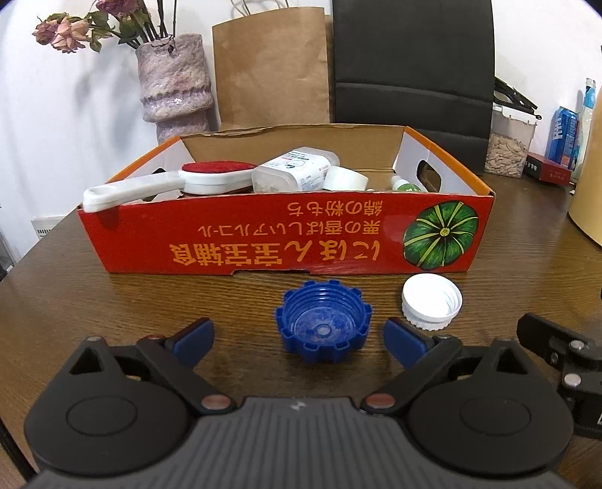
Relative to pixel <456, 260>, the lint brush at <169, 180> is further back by 0.03 meters.
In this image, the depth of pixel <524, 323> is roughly 0.11 meters.
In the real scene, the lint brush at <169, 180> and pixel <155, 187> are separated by 0.02 meters, point to point.
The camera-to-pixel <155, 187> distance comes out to 0.20 meters.
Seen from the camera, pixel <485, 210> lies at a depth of 0.17 meters.
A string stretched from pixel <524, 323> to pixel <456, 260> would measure 0.09 meters.
